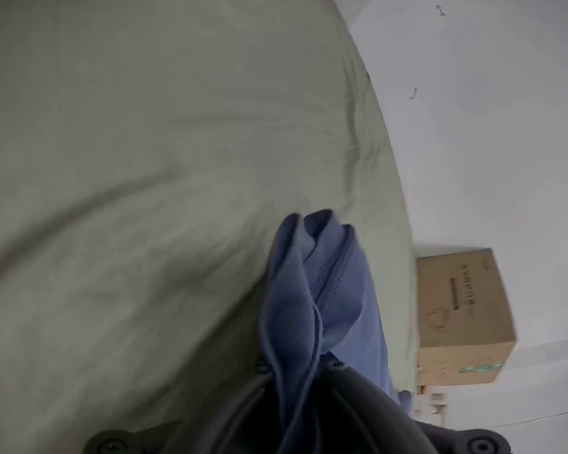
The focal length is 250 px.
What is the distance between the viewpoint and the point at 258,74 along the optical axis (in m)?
0.133

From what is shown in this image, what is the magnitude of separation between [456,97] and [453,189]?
45.3 cm

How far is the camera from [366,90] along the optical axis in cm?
62.9

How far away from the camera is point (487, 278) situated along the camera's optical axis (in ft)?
3.193

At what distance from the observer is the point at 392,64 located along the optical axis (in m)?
0.797

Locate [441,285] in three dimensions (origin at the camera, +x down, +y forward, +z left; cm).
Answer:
(29.7, 109.8, -83.7)

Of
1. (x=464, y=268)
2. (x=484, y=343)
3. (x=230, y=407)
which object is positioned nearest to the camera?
(x=230, y=407)

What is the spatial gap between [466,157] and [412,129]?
0.959 ft

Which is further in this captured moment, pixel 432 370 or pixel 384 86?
pixel 432 370

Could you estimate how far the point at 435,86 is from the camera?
78.2 centimetres

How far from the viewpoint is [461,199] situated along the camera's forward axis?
1.027 meters

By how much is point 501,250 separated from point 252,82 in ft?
5.311

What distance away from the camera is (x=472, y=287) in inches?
38.82

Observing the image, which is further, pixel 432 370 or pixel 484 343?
pixel 432 370

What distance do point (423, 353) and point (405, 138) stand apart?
38.95 inches

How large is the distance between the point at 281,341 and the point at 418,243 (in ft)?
4.696

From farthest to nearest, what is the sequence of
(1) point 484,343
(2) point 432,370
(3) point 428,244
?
(3) point 428,244
(2) point 432,370
(1) point 484,343

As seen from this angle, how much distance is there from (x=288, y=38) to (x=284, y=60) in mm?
47

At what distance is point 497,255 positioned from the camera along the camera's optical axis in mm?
1099

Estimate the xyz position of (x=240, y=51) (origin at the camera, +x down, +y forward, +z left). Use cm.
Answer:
(-10.3, 12.0, 2.6)

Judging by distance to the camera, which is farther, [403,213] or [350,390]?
[403,213]

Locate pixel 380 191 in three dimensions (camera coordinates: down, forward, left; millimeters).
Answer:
(-73, 457, -188)

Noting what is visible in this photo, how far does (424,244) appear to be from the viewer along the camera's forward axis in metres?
1.274
